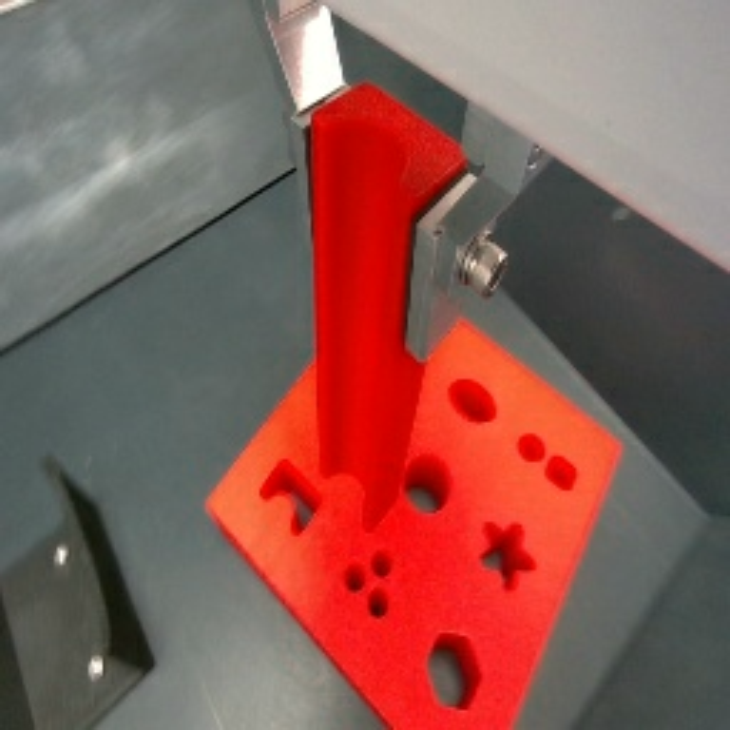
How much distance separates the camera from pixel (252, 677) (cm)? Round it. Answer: 33 centimeters
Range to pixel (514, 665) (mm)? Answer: 285 millimeters
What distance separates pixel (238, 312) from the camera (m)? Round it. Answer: 0.46 meters
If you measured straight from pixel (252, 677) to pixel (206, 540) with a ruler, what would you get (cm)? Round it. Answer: 9 centimeters
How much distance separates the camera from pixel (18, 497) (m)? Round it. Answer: 0.38 meters
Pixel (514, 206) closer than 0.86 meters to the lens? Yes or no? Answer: Yes
